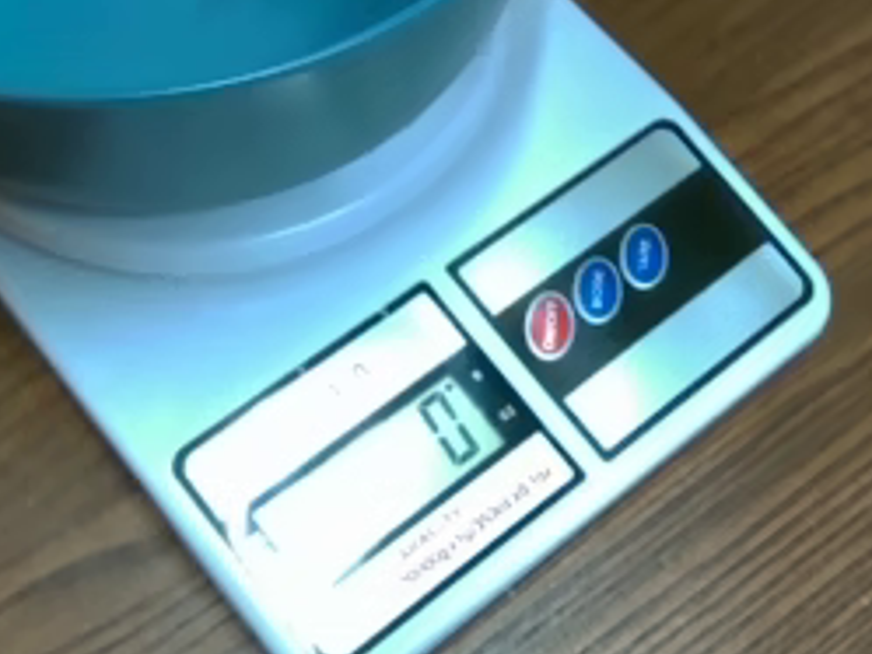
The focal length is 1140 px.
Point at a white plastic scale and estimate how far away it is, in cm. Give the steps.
Location: (386, 403)
Endpoints: (109, 442), (623, 53)
Apparent size = √((623 - 109)² + (442 - 53)²) = 645 px
Actual size ≈ 14.9 cm
Depth = focal length × actual size / apparent size = 1140 × 14.9 / 645 = 26.3 cm
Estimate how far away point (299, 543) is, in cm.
23.0
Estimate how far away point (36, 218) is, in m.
0.231
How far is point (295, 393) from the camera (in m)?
0.238
